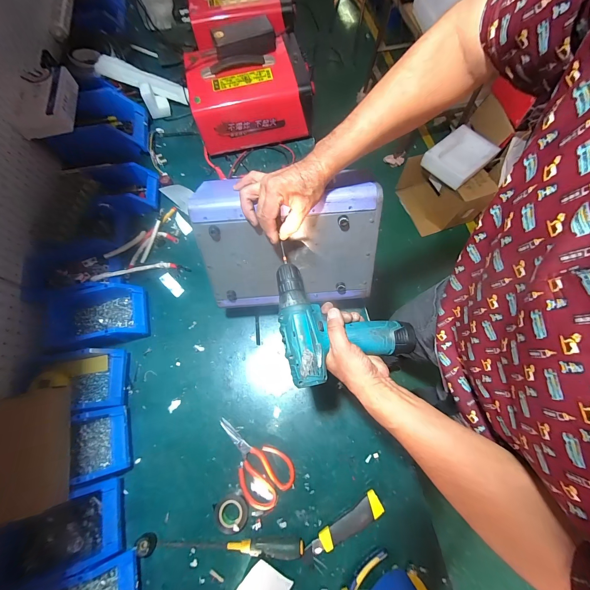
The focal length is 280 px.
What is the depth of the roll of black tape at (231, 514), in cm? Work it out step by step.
Edges: (232, 494), (232, 534)
Physical size across the line of sight ≈ 7.2 cm
Size in the image = 534 - 494 = 40 px
Depth = focal length × physical size / size in the image = 280 × 7.2 / 40 = 50.4 cm
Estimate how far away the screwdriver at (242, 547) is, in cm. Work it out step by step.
Edges: (159, 545), (304, 545)
Physical size across the line of sight ≈ 24.9 cm
Size in the image = 304 - 159 = 145 px
Depth = focal length × physical size / size in the image = 280 × 24.9 / 145 = 48.1 cm
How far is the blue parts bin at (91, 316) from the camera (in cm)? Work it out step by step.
Edges: (45, 322), (149, 310)
Physical size across the line of sight ≈ 23.0 cm
Size in the image = √((149 - 45)² + (322 - 310)²) = 105 px
Depth = focal length × physical size / size in the image = 280 × 23.0 / 105 = 61.3 cm
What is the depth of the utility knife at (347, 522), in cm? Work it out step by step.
Edges: (313, 555), (379, 499)
Physical size across the line of sight ≈ 15.5 cm
Size in the image = √((379 - 313)² + (555 - 499)²) = 87 px
Depth = focal length × physical size / size in the image = 280 × 15.5 / 87 = 49.9 cm
